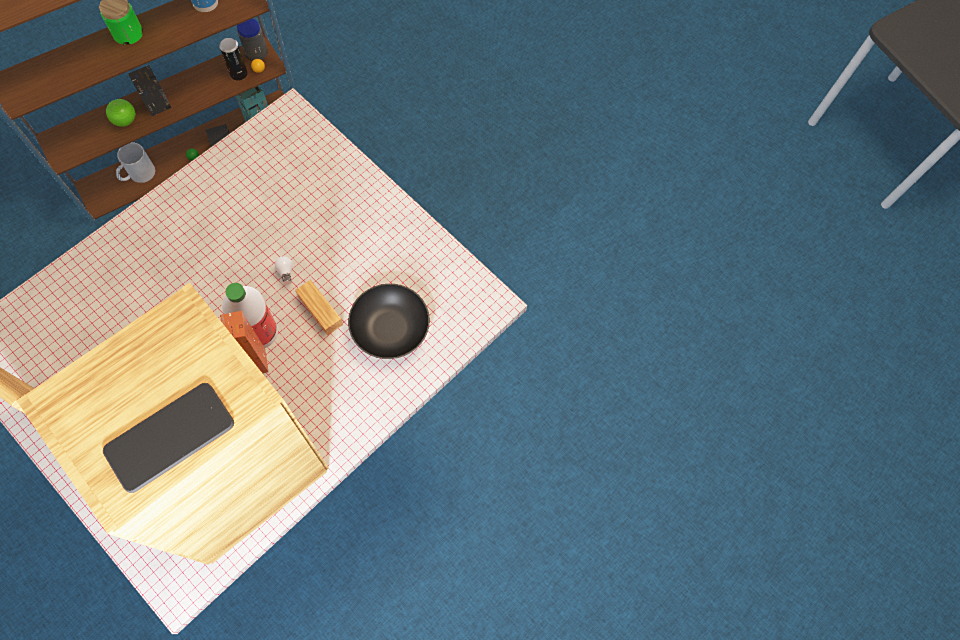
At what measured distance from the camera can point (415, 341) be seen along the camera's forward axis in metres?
1.46

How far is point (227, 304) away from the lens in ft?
4.35

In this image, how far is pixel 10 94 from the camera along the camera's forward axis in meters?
2.07

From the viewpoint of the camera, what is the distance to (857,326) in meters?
2.52

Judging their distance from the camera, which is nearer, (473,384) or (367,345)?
(367,345)

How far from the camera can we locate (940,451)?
237.9cm

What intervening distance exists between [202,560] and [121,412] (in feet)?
1.29

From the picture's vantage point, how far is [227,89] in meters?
2.42

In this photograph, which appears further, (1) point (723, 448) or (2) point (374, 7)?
(2) point (374, 7)

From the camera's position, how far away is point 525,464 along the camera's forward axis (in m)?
2.31

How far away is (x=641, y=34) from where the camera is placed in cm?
290.6

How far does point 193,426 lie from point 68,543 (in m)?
1.51

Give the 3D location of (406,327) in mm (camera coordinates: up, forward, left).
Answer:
(-14, 1485, 136)

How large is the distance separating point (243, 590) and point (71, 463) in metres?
1.33

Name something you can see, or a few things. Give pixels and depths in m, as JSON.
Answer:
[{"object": "bowl", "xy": [388, 321], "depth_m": 1.488}, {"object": "box", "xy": [246, 338], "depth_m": 1.282}]

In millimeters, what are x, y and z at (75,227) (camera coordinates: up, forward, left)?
(291, 2523, 1273)

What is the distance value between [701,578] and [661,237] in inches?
41.57

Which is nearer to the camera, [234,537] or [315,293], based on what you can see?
[234,537]
